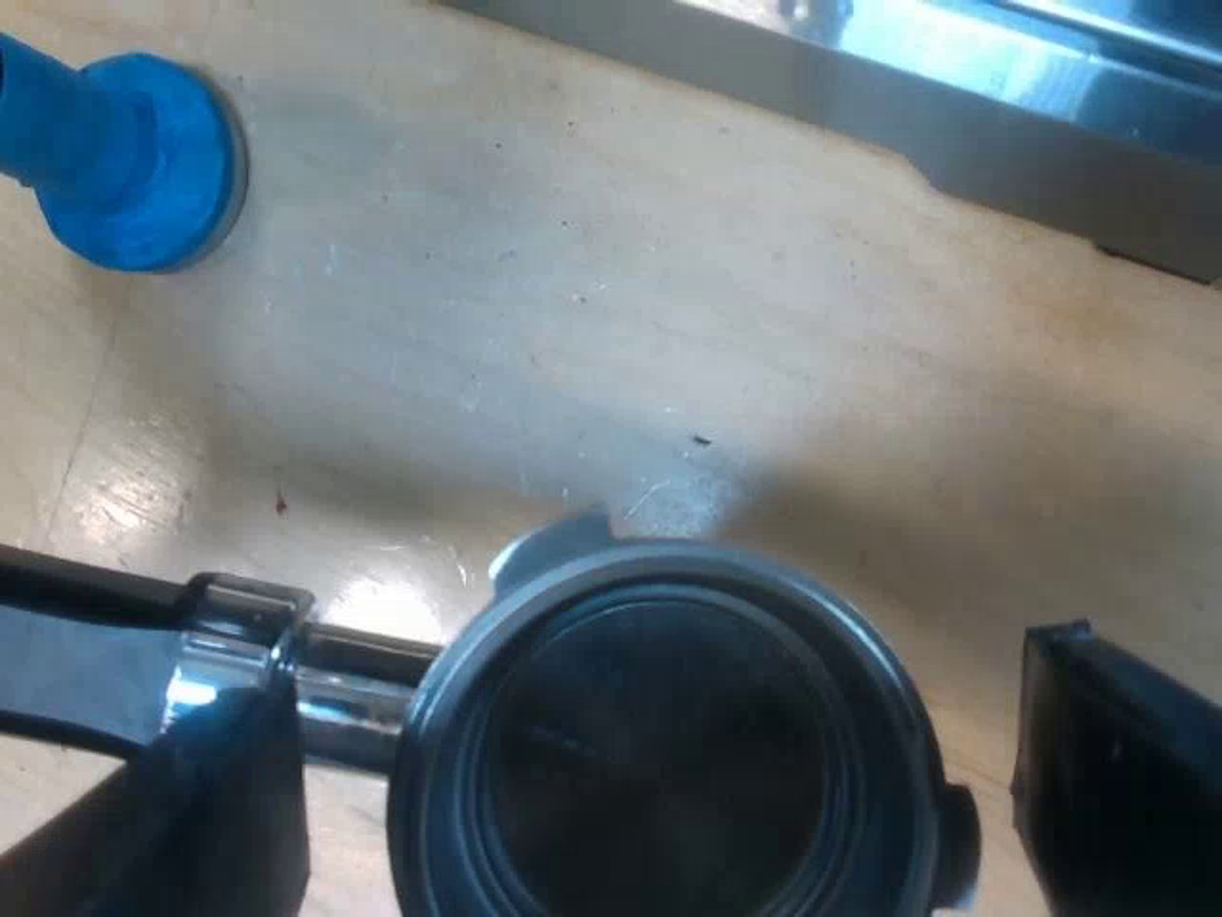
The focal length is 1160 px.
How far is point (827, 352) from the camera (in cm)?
25.7
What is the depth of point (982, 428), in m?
0.251
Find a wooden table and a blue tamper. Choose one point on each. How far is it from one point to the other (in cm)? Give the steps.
Wooden table: pixel (575, 325), depth ~ 26.8 cm
Blue tamper: pixel (136, 161), depth ~ 26.0 cm
Offset across the image ~ 10.3 cm
Depth offset = 26.8 - 26.0 = 0.8 cm
Distance = sqrt(offset across the image**2 + depth offset**2) = sqrt(10.3**2 + 0.8**2) = 10.3 cm
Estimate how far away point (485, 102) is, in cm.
27.3
